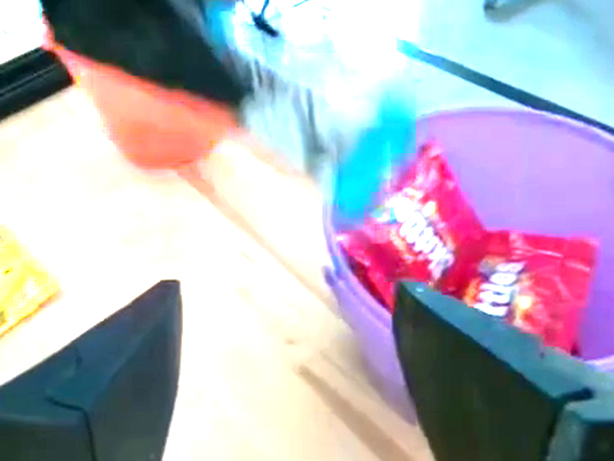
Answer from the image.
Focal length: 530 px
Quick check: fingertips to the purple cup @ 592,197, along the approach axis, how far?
~14.1 centimeters

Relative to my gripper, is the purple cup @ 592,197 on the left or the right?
right

